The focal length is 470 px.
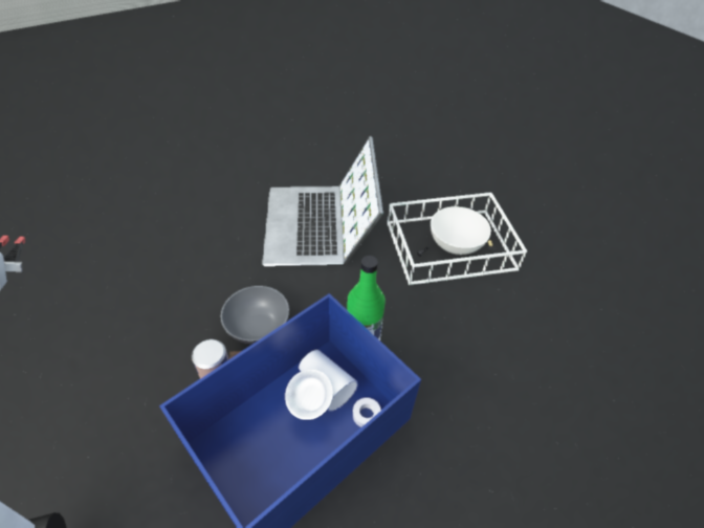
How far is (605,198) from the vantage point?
4.853 feet

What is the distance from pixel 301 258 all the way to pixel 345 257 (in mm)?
119

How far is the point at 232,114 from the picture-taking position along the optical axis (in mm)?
1748

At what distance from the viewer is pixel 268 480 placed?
0.885 meters

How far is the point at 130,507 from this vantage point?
84.9cm

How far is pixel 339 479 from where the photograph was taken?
873 mm

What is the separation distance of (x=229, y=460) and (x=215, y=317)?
0.350m

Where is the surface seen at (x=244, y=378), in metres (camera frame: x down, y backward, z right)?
(0.228, -0.933, -0.215)

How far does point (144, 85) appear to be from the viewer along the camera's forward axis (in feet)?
6.157

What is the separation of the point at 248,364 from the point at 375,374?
26.4 cm

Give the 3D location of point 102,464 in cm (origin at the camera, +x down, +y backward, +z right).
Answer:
(38.6, -89.7, -48.2)

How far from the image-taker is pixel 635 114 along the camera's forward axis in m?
1.825

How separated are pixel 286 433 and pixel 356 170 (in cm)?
75.1

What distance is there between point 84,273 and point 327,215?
2.186ft

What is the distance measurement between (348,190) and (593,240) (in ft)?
2.356

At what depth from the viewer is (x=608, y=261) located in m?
1.298

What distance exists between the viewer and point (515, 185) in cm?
150.9

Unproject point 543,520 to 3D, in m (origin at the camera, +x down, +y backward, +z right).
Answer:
(0.466, -0.858, 0.347)
